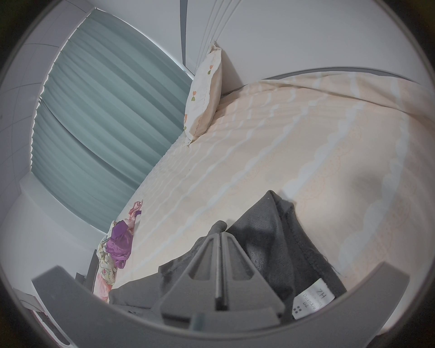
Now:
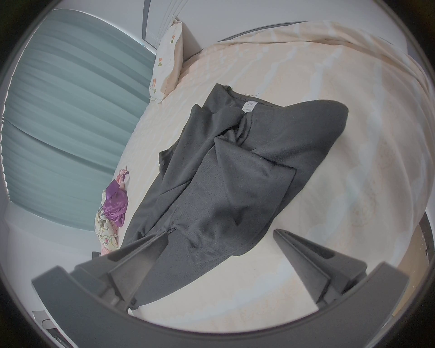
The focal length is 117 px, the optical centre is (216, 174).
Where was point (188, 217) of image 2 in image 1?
out of view
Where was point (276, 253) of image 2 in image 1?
out of view
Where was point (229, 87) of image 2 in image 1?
[290, 203]
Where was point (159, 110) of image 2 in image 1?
[185, 153]
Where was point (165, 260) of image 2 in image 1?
out of view
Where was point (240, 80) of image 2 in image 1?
[312, 188]
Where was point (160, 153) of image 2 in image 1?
[160, 266]
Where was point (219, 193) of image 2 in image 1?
out of view
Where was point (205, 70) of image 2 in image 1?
[246, 119]
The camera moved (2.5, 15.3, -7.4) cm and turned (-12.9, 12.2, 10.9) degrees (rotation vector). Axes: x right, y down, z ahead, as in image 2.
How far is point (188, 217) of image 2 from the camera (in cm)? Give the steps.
In image 1: out of view, so can't triangulate
Estimated depth ~ 13.8 cm
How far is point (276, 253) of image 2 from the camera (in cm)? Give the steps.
In image 1: out of view, so can't triangulate
Estimated depth ~ 7.7 cm
